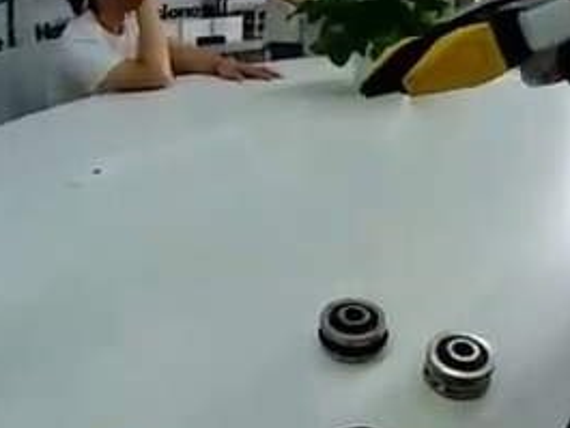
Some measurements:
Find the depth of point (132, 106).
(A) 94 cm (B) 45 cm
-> A
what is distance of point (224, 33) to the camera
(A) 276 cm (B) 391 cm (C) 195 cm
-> A
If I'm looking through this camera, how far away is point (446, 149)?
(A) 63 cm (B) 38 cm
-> A
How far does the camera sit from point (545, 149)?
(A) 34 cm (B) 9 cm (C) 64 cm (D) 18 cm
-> C
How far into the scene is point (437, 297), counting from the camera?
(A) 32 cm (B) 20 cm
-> A
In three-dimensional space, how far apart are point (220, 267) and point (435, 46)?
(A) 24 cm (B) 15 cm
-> A
